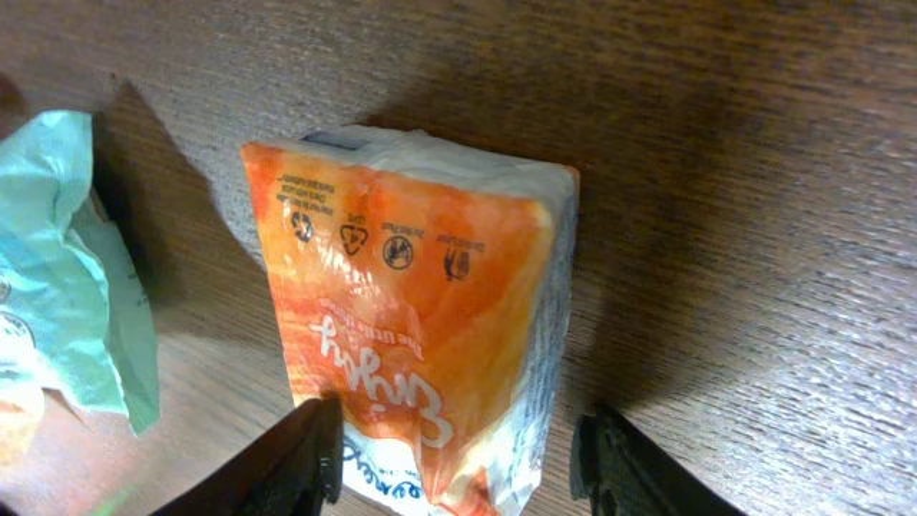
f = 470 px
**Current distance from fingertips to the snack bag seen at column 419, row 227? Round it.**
Looks like 2 inches.

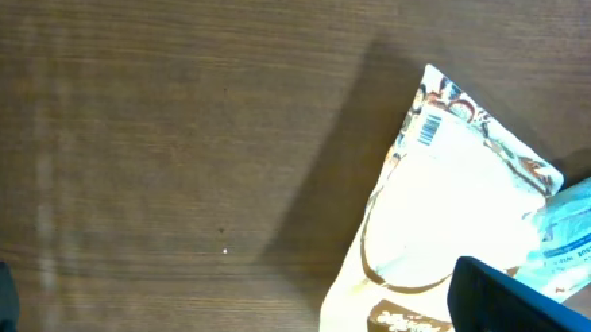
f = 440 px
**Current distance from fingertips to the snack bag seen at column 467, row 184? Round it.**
Looks like 11 inches.

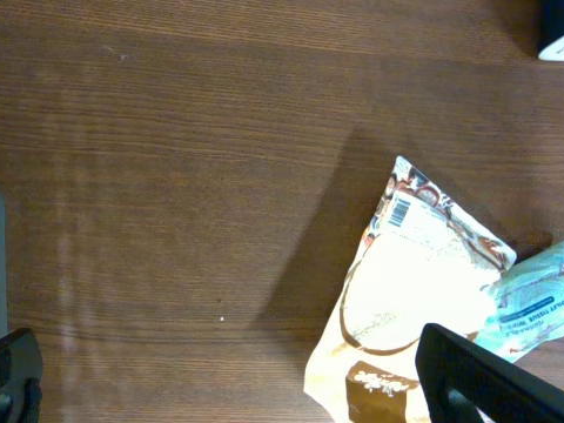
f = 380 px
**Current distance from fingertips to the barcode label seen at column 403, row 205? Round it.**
Looks like 11 inches.

